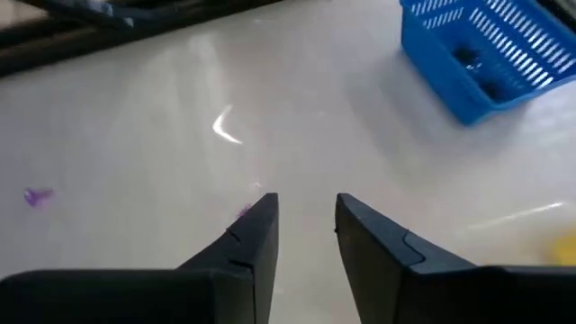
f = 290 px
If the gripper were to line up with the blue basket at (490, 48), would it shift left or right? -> right
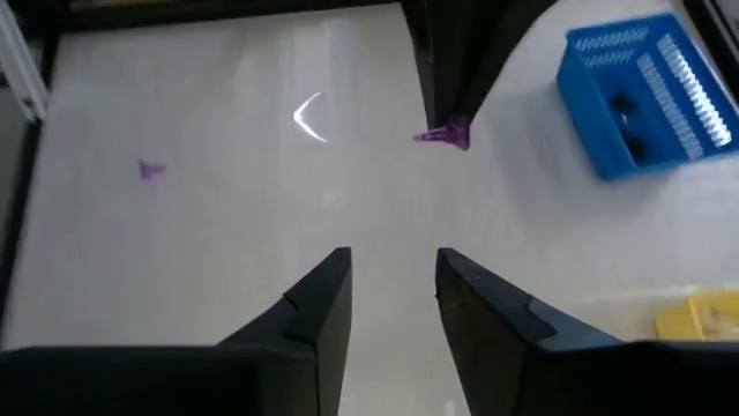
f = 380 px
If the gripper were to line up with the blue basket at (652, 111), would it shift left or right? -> right
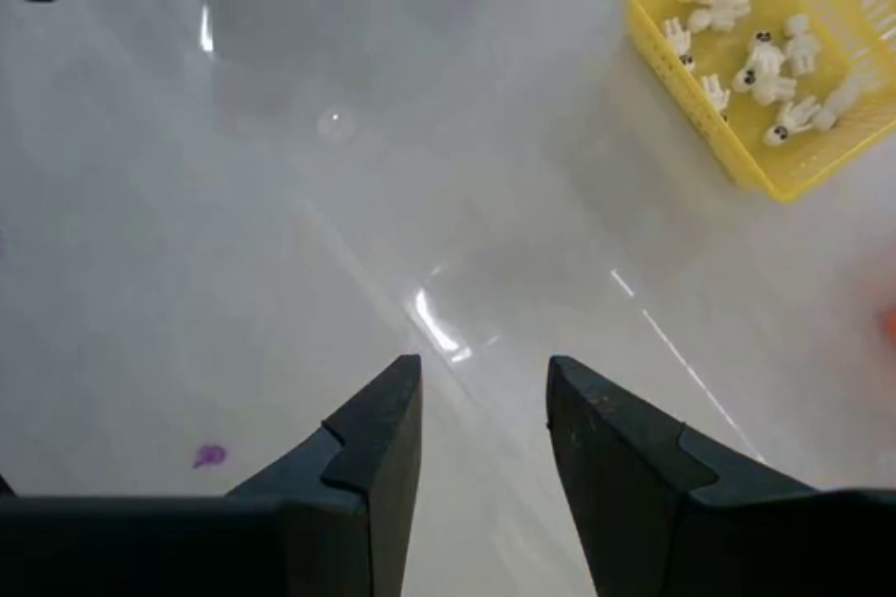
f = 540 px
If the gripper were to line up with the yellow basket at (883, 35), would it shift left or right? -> right
